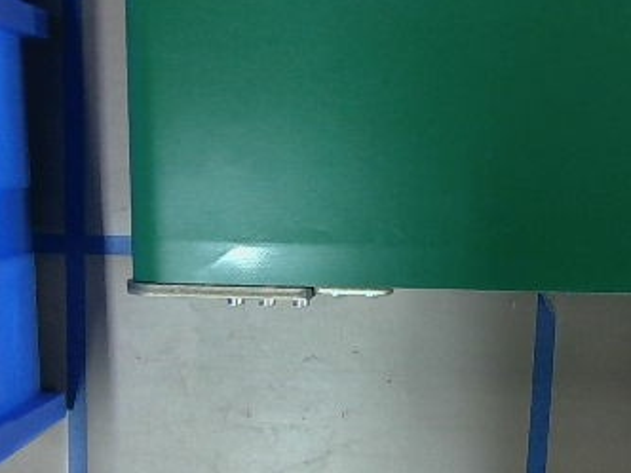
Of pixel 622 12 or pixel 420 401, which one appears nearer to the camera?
pixel 622 12

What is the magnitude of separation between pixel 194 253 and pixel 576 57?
179 millimetres

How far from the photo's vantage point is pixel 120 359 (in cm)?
46.6

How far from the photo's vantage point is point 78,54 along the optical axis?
0.457m

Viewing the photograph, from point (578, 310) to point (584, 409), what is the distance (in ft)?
0.169

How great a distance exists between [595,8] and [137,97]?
0.193 meters

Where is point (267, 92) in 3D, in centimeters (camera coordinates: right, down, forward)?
(-2.0, -6.0, 37.6)

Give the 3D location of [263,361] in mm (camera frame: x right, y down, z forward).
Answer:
(-26, 64, 456)

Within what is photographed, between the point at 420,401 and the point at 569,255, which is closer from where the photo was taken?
the point at 569,255

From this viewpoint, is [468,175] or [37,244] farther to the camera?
[37,244]

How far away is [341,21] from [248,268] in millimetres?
110

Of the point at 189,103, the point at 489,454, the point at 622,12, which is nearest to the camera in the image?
the point at 622,12

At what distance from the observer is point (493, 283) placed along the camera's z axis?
1.199ft

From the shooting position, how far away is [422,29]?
36.5 cm

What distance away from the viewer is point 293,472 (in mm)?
458

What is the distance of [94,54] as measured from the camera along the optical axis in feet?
1.496

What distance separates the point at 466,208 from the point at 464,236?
12mm

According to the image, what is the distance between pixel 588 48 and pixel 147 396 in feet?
0.910

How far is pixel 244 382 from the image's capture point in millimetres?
458

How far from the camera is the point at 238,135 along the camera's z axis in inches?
14.91

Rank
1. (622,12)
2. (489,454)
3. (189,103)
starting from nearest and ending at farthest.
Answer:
1. (622,12)
2. (189,103)
3. (489,454)

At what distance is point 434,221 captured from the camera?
36.9 centimetres

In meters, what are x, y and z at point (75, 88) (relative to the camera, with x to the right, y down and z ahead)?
(-0.117, -0.073, 0.459)
